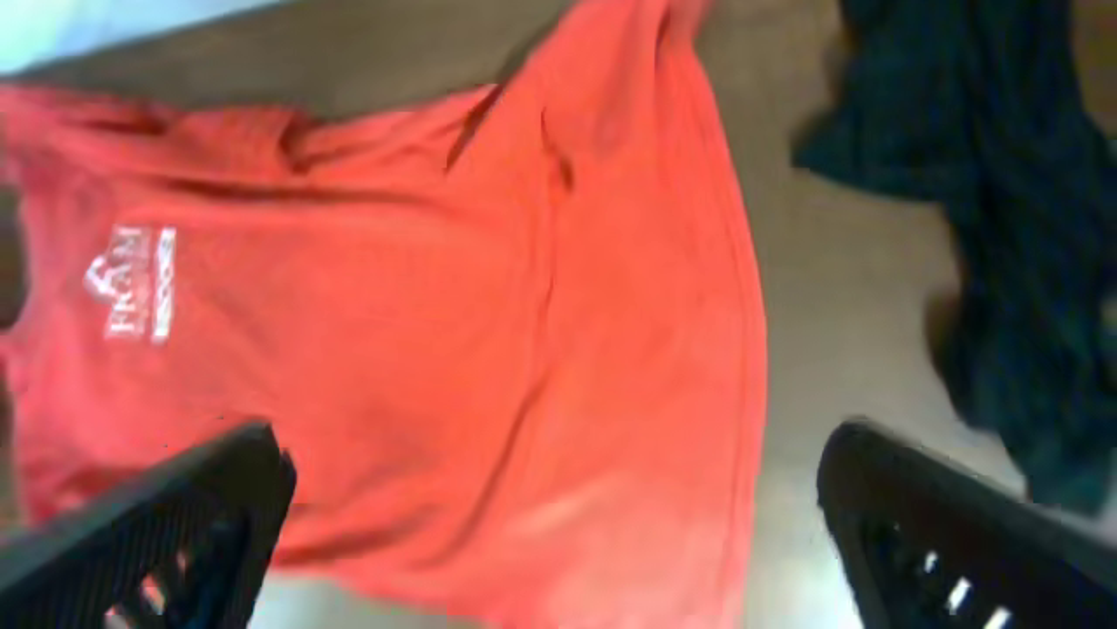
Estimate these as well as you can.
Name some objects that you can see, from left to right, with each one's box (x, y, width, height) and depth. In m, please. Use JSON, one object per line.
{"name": "red shirt", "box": [0, 0, 766, 627], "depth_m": 0.438}
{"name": "black cloth", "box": [794, 0, 323, 512], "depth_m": 0.357}

